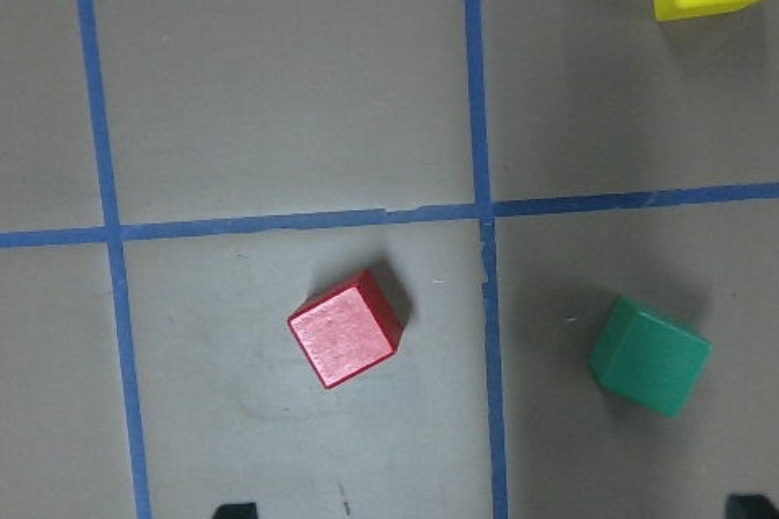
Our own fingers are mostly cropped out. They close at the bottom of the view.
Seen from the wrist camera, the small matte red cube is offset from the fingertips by 0.060 metres to the left.
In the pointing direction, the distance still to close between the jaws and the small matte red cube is 0.271 metres.
